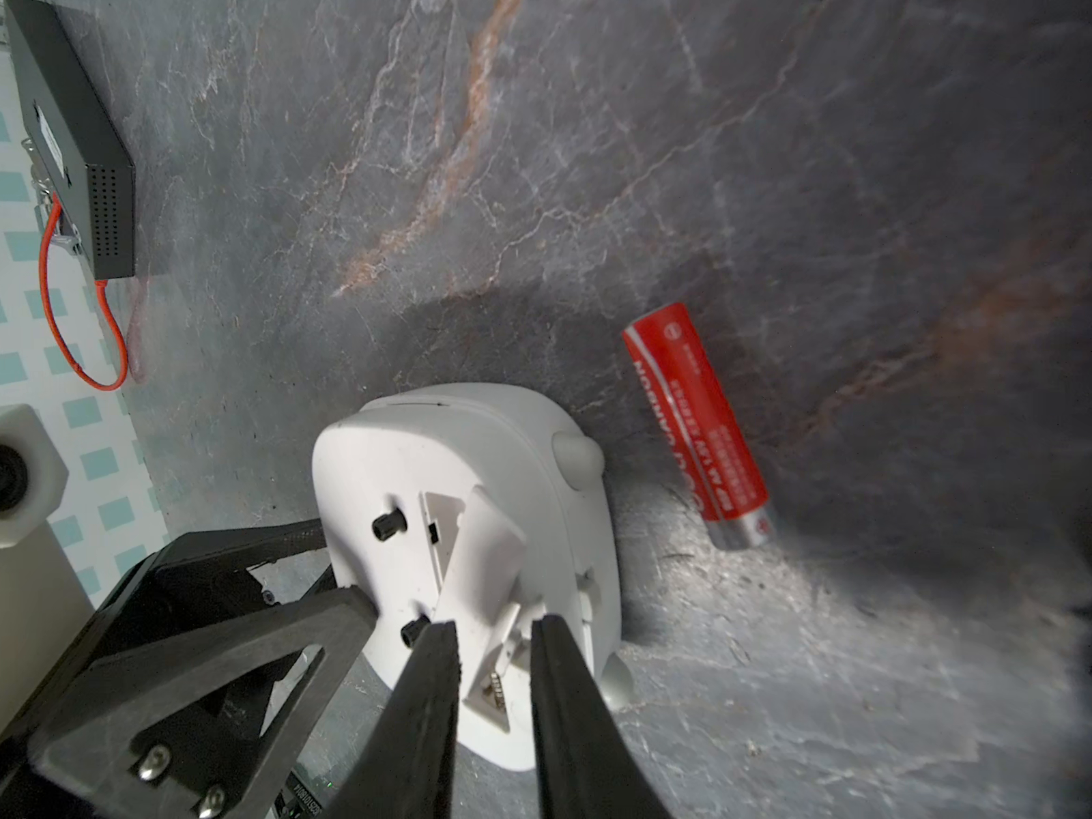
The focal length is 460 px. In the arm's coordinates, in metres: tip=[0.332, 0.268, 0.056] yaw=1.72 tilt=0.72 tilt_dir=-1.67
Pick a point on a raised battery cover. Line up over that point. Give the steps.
Raised battery cover: pixel (479, 559)
Going straight down, the gripper lands at: (531, 623)
Offset right in the image ≈ -0.012 m
Offset up in the image ≈ 0.013 m
Image right, in the arm's axes = (cos(yaw), sin(yaw)) = (cos(1.72), sin(1.72)) = (-0.149, 0.989)
Image up, in the arm's axes = (-sin(yaw), cos(yaw)) = (-0.989, -0.149)
Move = offset right · image right + offset up · image up = -0.012 · (-0.149, 0.989) + 0.013 · (-0.989, -0.149) = (-0.011, -0.014) m
Target = tip + move = (0.332, 0.268) + (-0.011, -0.014) = (0.321, 0.254) m
Length of the move = √((-0.011)² + (-0.014)²) = 0.018 m
Lined up before moving (within 0.02 m)? 0.018 < 0.02, so yes
